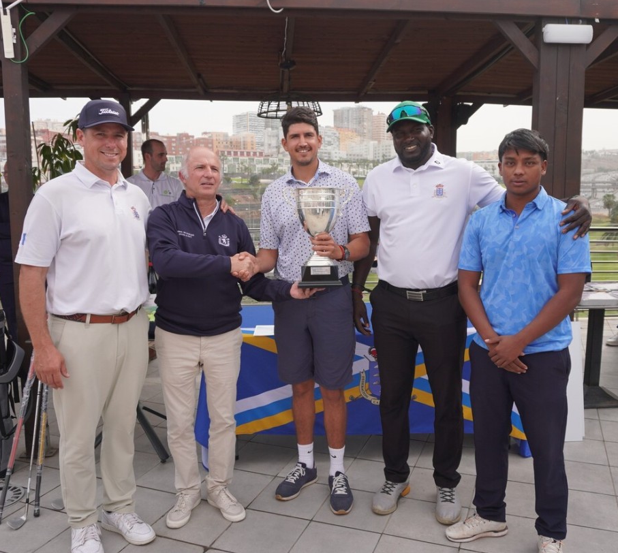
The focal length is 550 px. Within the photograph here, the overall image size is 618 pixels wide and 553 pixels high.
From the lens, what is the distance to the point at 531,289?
202 centimetres

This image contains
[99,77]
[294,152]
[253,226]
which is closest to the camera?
[294,152]

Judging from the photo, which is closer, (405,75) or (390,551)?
(390,551)

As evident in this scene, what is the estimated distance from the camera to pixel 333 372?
2579 mm

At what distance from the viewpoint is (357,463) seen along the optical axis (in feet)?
10.2

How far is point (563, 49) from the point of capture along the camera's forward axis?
129 inches

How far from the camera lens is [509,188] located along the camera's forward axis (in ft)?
6.79

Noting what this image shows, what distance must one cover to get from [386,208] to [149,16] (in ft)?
8.18

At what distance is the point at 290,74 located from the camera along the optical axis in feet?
17.9

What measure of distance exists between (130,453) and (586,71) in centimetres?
528

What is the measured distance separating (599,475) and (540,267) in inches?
63.2

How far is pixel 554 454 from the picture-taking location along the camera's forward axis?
81.3 inches

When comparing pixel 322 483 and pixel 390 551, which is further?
pixel 322 483

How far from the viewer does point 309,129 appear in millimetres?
2501

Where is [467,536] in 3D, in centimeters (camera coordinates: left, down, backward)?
(-66, 109, -231)

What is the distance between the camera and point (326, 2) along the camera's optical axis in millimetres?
3079

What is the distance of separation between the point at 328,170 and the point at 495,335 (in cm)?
108

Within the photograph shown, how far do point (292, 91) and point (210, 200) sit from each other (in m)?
4.06

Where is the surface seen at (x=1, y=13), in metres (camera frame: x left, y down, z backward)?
(1.60, -1.37, -2.89)

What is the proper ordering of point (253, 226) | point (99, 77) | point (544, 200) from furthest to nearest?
point (99, 77)
point (253, 226)
point (544, 200)

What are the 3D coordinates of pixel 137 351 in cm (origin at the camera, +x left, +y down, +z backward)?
(72, 31, -233)

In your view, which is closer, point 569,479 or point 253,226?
point 569,479

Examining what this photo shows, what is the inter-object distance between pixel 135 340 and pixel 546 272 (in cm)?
164
